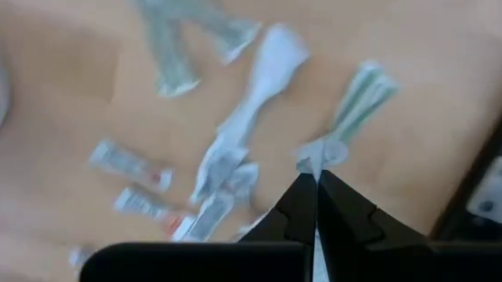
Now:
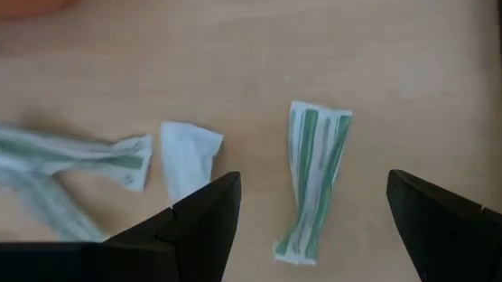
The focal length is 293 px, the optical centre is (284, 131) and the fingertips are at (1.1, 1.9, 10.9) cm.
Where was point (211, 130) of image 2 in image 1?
[302, 48]
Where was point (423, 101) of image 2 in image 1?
[443, 105]
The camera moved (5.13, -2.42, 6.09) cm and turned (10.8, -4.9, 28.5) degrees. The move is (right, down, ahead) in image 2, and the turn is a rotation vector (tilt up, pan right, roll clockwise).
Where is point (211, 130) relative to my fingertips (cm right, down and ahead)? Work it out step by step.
Match in image 1: (302, 48)
Lens distortion: small
With the camera's turn undone = (302, 48) rotated by (-10.8, 4.9, -28.5) degrees = (298, 98)
Parallax in x = 298 − 211 = 87 px
Pixels from centre = 298 − 284 = 14 px
Depth = (focal length × move right − pixels from centre × move ahead) / parallax = (293 × 5.13 − 14 × 6.09) / 87 = (1503.09 − 85.26) / 87 = 1417.83 / 87 = 16.3 cm
Right of the camera = (x − centre x) × depth / focal length = (211 − 284) × 16.3 / 293 = -4.1 cm
Down from the camera = (y − centre y) × depth / focal length = (130 − 131) × 16.3 / 293 = -0.1 cm
From the fingertips = (right, down, depth) − fingertips = (-4.1, -0.1, 16.3) − (1.1, 1.9, 10.9) = (-5.2, -2.0, 5.4) cm
Between the fingers? no
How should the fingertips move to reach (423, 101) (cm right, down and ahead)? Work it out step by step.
Match in image 1: (443, 105)
Lens distortion: small
With the camera's turn undone = (443, 105) rotated by (-10.8, 4.9, -28.5) degrees = (452, 77)
Parallax in x = 452 − 423 = 29 px
Pixels from centre = 452 − 284 = 168 px
Depth = (focal length × move right − pixels from centre × move ahead) / parallax = (293 × 5.13 − 168 × 6.09) / 29 = (1503.09 − 1023.12) / 29 = 479.97 / 29 = 16.6 cm
Right of the camera = (x − centre x) × depth / focal length = (423 − 284) × 16.6 / 293 = 7.9 cm
Down from the camera = (y − centre y) × depth / focal length = (101 − 131) × 16.6 / 293 = -1.7 cm
From the fingertips = (right, down, depth) − fingertips = (7.9, -1.7, 16.6) − (1.1, 1.9, 10.9) = (6.8, -3.6, 5.7) cm
Between the fingers? no
